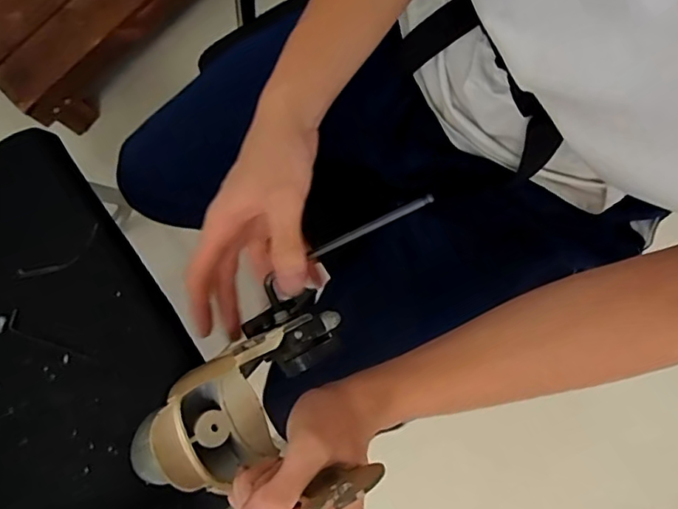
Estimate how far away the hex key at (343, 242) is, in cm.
33.2
